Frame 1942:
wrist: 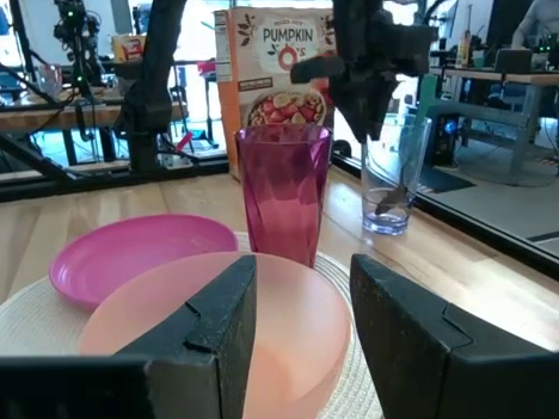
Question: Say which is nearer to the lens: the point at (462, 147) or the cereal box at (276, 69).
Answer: Pretty sure it's the cereal box at (276, 69).

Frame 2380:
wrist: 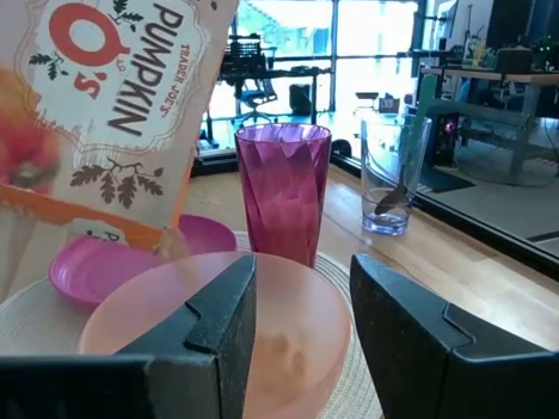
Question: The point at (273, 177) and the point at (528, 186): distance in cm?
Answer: approx 333 cm

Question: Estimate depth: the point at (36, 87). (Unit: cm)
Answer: I'd say 21 cm.

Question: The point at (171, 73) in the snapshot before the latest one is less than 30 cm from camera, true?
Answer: No

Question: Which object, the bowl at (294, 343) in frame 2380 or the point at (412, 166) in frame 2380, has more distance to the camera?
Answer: Probably the point at (412, 166) in frame 2380.

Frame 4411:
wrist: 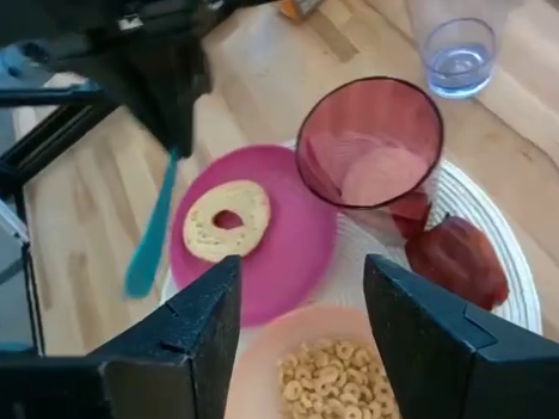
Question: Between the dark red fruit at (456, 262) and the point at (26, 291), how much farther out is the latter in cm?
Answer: Around 28 cm deeper.

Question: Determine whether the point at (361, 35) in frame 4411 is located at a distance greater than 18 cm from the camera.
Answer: Yes

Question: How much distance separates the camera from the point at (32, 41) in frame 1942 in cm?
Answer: That's 234 cm.

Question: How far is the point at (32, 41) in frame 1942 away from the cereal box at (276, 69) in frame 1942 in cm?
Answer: I'd say 240 cm.

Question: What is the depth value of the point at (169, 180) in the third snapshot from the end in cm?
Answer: That's 74 cm.

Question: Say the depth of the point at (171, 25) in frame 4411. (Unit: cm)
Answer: Around 17 cm.

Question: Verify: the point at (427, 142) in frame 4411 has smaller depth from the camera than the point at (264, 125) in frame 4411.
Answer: Yes

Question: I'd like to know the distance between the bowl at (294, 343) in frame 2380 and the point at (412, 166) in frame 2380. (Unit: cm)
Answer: Approximately 28 cm.

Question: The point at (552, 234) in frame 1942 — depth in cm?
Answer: That's 229 cm.

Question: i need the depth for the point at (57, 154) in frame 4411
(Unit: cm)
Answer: 64 cm from the camera.

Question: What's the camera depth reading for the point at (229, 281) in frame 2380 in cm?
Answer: It's 9 cm away.

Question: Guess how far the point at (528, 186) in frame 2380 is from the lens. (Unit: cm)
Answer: It's 303 cm away.

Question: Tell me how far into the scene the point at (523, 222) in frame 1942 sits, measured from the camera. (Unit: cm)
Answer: It's 244 cm away.

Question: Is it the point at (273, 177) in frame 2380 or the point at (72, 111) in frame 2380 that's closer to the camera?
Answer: It's the point at (72, 111) in frame 2380.

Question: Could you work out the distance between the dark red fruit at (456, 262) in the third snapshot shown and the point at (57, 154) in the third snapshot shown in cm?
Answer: Somewhere around 63 cm.

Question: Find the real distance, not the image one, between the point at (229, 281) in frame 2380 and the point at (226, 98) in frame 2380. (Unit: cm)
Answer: Somewhere around 495 cm.

